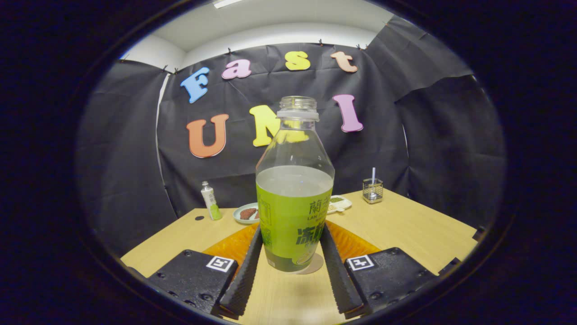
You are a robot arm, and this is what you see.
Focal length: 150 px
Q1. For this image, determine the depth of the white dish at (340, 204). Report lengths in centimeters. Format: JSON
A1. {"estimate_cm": 55.6}

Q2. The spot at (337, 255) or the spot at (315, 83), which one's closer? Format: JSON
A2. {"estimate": "spot at (337, 255)"}

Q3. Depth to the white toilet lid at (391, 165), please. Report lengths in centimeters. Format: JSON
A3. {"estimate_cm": null}

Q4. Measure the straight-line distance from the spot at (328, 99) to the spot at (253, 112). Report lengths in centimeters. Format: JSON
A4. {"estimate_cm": 46.5}

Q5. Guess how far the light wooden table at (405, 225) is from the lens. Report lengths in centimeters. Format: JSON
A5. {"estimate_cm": 30.4}

